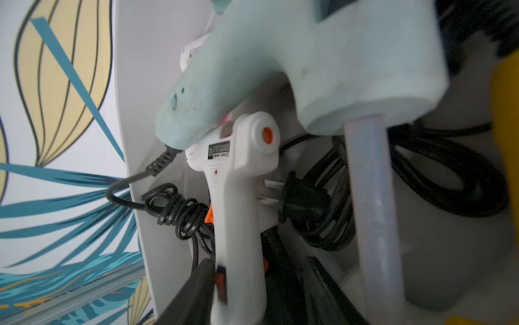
Query: Hey, is the hand aimed at the white glue gun to within about 3 cm?
Result: Nope.
Query: Project the fingertip-to-white glue gun vector onto the approach axis: how long is it in centimetres? Leave out the unit.
Result: 2.0
